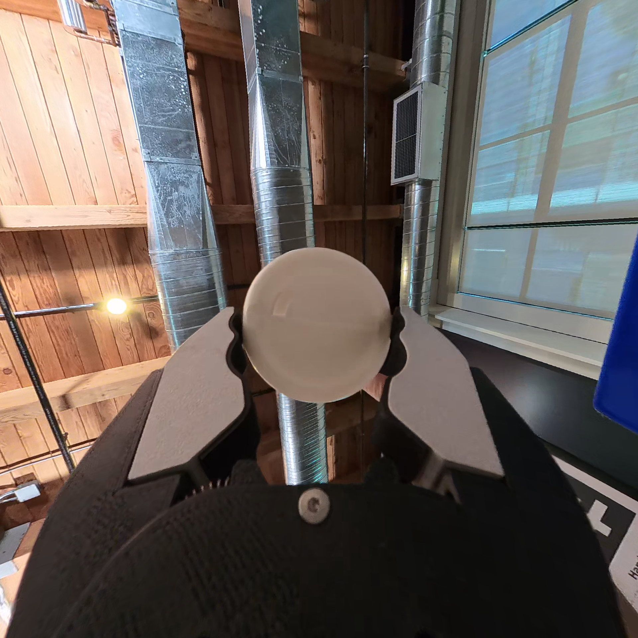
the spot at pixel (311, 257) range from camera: 12 cm
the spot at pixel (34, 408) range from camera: 190 cm
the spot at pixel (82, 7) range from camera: 148 cm
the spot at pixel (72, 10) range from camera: 144 cm
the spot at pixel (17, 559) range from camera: 205 cm
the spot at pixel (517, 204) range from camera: 248 cm
